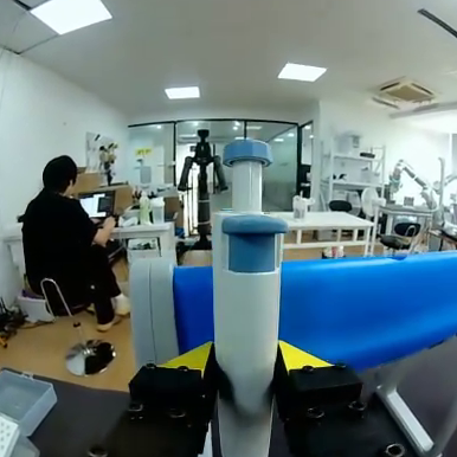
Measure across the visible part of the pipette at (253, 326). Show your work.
True size ≈ 2.3 cm
Edge pixels: (214, 323), (278, 328)
Size in the image = √((278 - 214)² + (328 - 323)²) = 64 px
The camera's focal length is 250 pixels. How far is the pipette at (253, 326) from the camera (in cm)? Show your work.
Distance = focal length · true size / size in the image = 250 · 2.3 / 64 = 9.0 cm
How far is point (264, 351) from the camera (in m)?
0.087
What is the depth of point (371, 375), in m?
0.351
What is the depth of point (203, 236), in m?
3.123
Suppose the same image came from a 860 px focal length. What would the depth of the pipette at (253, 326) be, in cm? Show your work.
Distance = focal length · true size / size in the image = 860 · 2.3 / 64 = 30.9 cm
